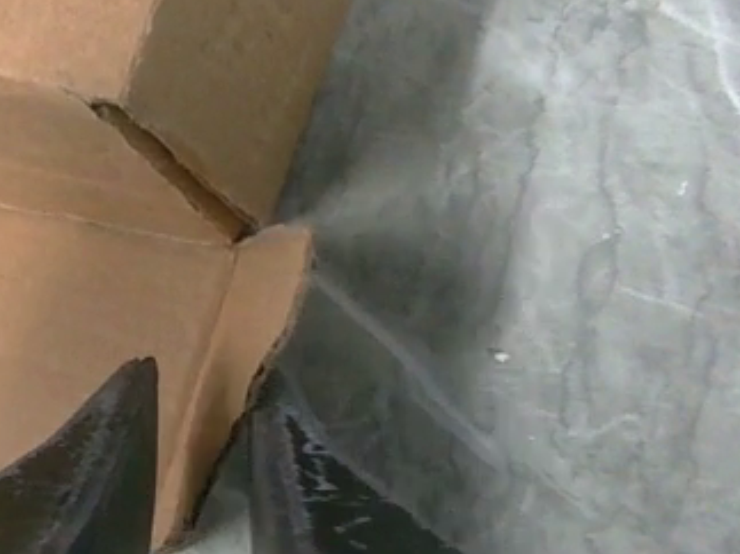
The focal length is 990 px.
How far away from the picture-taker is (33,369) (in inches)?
6.83

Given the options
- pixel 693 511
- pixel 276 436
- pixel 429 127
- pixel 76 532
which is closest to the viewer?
pixel 76 532

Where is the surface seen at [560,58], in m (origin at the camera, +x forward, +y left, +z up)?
(0.172, -0.031, 0.037)

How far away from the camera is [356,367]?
0.544ft

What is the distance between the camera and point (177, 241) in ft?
0.57

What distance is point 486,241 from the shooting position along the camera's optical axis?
167mm

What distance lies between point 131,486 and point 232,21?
0.07m

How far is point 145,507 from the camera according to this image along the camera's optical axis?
0.12m

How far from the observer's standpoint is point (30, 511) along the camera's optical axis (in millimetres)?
85

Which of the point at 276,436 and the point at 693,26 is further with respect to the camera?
the point at 693,26

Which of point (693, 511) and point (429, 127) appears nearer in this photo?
point (693, 511)

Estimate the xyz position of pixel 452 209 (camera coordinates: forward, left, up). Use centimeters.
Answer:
(16.9, -1.3, 1.1)

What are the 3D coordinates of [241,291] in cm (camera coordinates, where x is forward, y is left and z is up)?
(16.6, 2.2, -0.3)

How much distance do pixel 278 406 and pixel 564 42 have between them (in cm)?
8.6

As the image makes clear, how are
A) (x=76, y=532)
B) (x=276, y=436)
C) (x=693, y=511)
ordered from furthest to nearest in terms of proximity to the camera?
(x=693, y=511) > (x=276, y=436) > (x=76, y=532)

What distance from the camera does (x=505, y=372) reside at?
0.530 feet

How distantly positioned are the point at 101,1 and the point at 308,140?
0.06 meters

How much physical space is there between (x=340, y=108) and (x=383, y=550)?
109mm

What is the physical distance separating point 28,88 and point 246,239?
58 millimetres

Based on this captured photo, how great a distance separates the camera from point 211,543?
16.3 cm

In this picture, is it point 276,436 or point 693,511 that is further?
point 693,511

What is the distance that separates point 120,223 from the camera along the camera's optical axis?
0.562 ft

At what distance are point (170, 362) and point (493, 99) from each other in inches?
2.81
